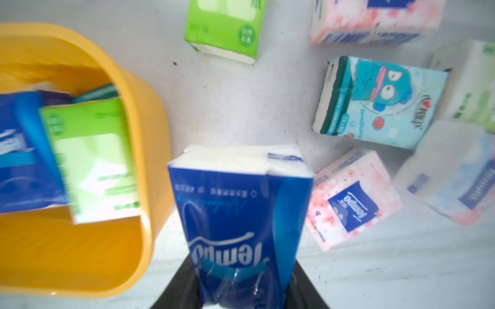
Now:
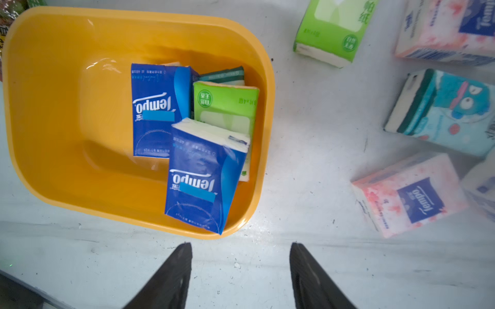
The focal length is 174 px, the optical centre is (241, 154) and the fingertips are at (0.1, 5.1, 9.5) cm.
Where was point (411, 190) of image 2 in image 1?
[342, 197]
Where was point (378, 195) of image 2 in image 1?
[309, 208]
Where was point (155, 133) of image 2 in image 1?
[11, 183]
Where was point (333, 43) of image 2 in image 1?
[227, 38]
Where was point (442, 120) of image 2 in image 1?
[364, 114]
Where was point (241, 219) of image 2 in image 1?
[135, 271]
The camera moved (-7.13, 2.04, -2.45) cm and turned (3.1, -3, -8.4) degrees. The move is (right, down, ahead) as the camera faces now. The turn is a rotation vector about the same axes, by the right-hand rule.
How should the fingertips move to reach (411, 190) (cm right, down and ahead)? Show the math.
In image 1: (342, 197)
Lens distortion: small
Corrected for the turn = (342, 197) rotated by (-3.1, 3, 8.4) degrees = (348, 224)
Shift in x = 348 - 411 = -63 px
Pixels from centre = 348 - 241 = 107 px
Depth = (focal length · move right - pixels from centre · move ahead) / shift = (174 · (-7.13) - 107 · (-2.45)) / (-63) = (-1240.62 - (-262.15)) / (-63) = -978.47 / (-63) = 15.5 cm
Right of the camera ≈ 15.2 cm
Down from the camera ≈ 3.0 cm
From the fingertips = (right, down, depth) - fingertips = (15.2, 3.0, 15.5) - (0.1, 5.1, 9.5) = (15.1, -2.1, 6.0) cm
Between the fingers? no
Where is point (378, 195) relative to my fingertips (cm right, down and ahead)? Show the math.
In image 1: (309, 208)
Lens distortion: small
Corrected for the turn = (309, 208) rotated by (-3.1, 3, 8.4) degrees = (311, 230)
Shift in x = 311 - 378 = -67 px
Pixels from centre = 311 - 241 = 70 px
Depth = (focal length · move right - pixels from centre · move ahead) / shift = (174 · (-7.13) - 70 · (-2.45)) / (-67) = (-1240.62 - (-171.5)) / (-67) = -1069.12 / (-67) = 16.0 cm
Right of the camera ≈ 12.7 cm
Down from the camera ≈ 3.5 cm
From the fingertips = (right, down, depth) - fingertips = (12.7, 3.5, 16.0) - (0.1, 5.1, 9.5) = (12.6, -1.6, 6.5) cm
Between the fingers? no
